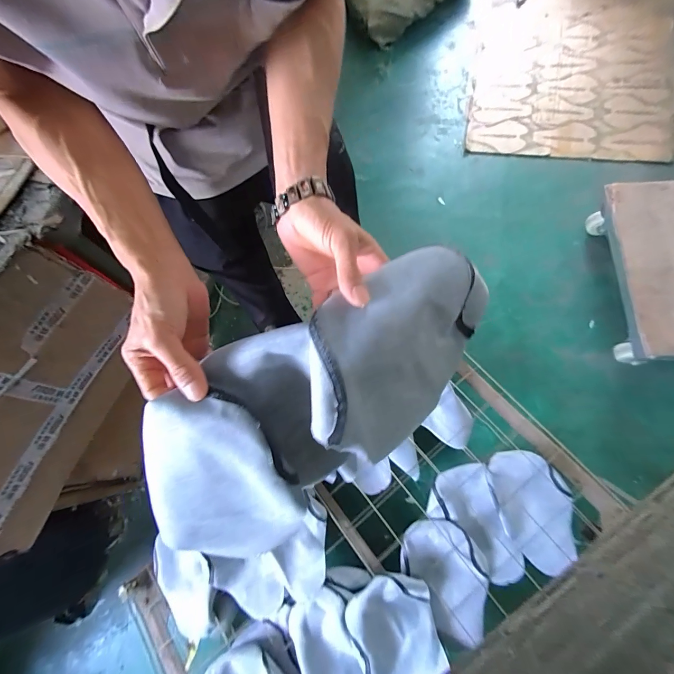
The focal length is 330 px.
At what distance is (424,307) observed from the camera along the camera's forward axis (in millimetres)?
313

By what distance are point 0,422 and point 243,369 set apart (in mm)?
963

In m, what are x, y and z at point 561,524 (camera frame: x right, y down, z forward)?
(0.576, 0.482, 0.852)

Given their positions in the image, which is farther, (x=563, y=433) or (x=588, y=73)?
(x=588, y=73)

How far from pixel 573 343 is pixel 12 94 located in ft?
4.717

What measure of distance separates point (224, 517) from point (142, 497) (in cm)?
107.4

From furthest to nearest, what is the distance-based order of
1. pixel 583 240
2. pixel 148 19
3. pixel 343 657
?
pixel 583 240
pixel 343 657
pixel 148 19

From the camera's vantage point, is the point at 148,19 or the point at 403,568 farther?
the point at 403,568

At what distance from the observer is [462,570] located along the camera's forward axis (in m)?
0.852

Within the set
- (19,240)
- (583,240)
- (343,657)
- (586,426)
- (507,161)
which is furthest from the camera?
(507,161)

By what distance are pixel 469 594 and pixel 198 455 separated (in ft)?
2.872

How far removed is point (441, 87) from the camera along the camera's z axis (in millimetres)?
1720

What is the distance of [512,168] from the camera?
4.835 feet

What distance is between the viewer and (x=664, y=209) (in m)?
1.065

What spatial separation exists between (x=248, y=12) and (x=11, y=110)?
249 mm

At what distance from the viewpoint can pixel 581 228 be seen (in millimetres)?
1299

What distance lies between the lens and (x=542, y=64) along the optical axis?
1665 millimetres

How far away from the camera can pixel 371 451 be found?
34.1 cm

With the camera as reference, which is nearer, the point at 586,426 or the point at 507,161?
the point at 586,426

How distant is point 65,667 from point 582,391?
6.258ft

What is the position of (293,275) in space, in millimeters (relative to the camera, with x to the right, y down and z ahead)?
(-181, -254, 1379)

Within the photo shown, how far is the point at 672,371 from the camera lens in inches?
40.02

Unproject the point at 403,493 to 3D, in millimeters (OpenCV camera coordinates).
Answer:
(215, 509, 1077)
